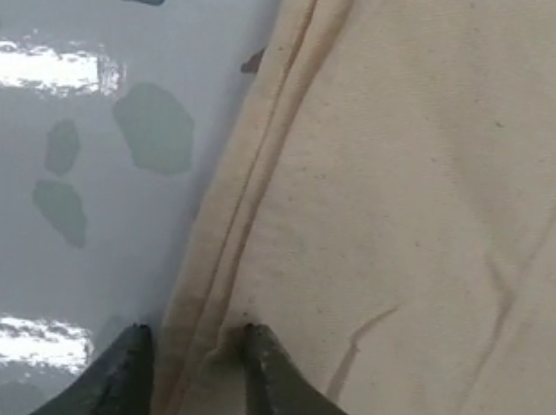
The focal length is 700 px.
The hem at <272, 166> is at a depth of 14 cm.
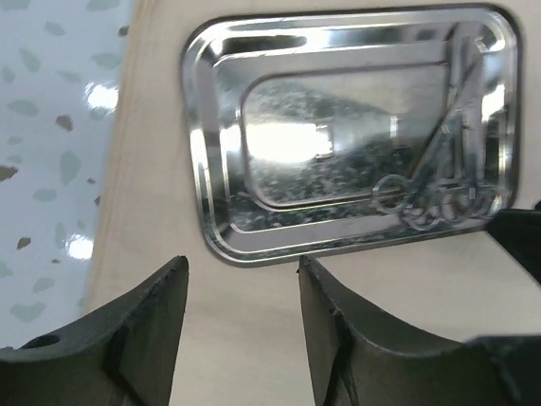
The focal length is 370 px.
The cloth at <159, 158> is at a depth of 25 cm.
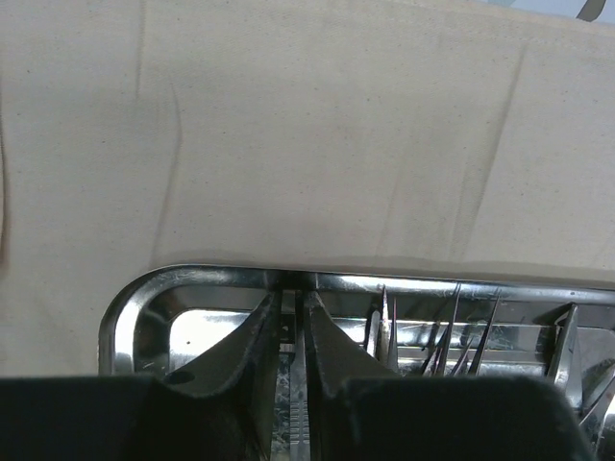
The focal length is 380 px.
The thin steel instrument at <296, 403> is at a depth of 16 cm.
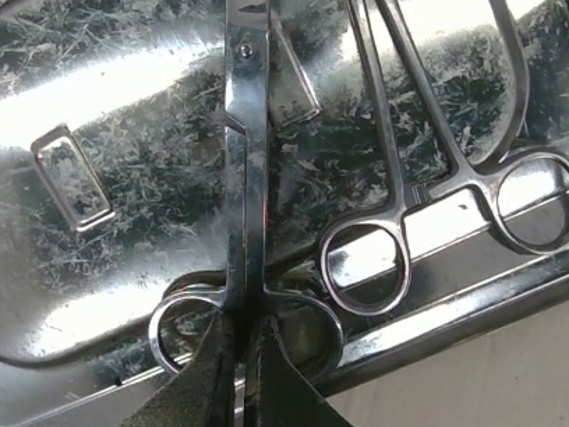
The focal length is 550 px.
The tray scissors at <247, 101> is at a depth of 13 cm.
